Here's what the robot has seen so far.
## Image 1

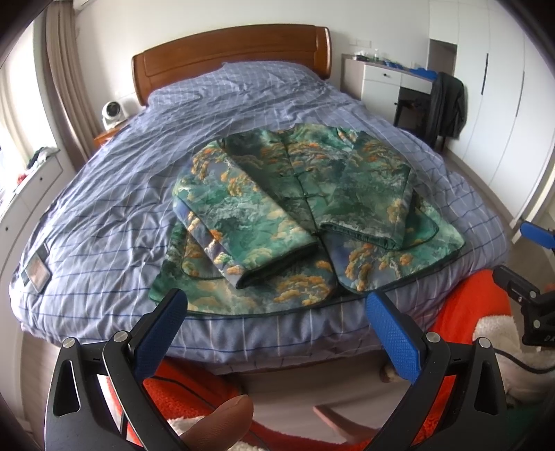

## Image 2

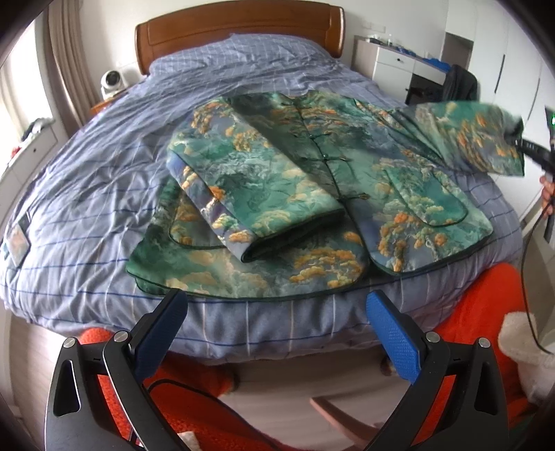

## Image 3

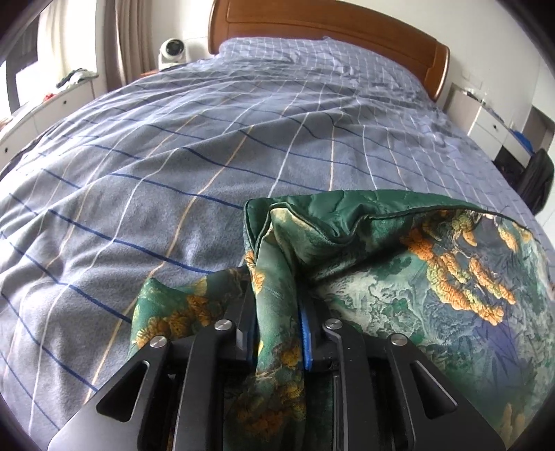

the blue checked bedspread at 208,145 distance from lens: 0.180 m.
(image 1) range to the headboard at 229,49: 1.303 m.
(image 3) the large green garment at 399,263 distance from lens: 0.118 m.
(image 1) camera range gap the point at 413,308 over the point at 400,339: 0.229 m.
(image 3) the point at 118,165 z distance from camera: 0.154 m.
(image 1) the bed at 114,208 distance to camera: 0.454 m.
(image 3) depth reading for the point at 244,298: 0.093 m.
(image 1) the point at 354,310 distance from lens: 0.288 m.
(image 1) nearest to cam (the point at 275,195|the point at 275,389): The point at 275,195.
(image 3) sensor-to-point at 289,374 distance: 0.064 m.
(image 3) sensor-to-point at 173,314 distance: 0.084 m.
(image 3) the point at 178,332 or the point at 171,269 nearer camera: The point at 178,332.
